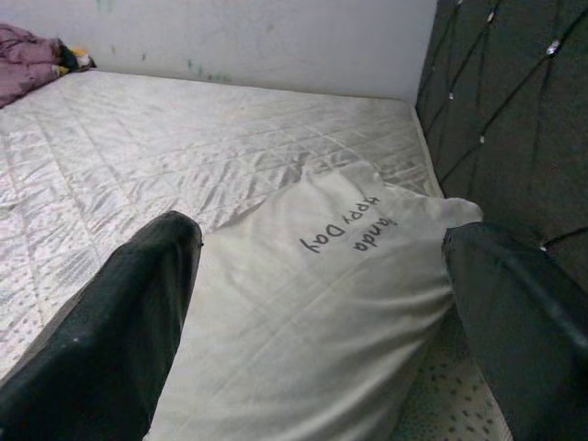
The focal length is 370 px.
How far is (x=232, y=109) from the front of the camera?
1210 mm

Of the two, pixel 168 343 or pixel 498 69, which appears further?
pixel 498 69

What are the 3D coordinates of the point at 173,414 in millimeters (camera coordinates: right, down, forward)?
(-95, 157, 296)

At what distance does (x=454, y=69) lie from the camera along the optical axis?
2.852 feet

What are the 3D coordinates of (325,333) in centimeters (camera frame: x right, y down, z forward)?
(3.1, 11.2, 36.0)

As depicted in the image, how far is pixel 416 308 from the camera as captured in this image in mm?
425

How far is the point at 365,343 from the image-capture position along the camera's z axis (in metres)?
0.368

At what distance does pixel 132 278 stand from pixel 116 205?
0.782 metres

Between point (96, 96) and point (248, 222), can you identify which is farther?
point (96, 96)

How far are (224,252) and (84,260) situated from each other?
13.25 inches

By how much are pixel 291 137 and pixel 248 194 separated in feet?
1.023

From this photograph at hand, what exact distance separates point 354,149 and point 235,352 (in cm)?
78.0

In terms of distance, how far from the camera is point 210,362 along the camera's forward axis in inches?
12.89

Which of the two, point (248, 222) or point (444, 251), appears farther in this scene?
point (248, 222)

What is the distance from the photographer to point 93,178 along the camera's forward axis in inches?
33.37

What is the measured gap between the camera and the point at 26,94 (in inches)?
49.07

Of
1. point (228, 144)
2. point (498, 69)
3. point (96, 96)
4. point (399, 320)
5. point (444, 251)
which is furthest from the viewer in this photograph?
point (96, 96)

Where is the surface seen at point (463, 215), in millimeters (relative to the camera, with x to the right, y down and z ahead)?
(249, -2, 548)

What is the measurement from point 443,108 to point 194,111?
734 mm

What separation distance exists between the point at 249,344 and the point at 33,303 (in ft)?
1.360

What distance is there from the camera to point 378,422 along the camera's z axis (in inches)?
13.37

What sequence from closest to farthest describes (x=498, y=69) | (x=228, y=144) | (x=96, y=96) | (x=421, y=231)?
(x=421, y=231)
(x=498, y=69)
(x=228, y=144)
(x=96, y=96)

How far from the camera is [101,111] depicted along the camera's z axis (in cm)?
116.1
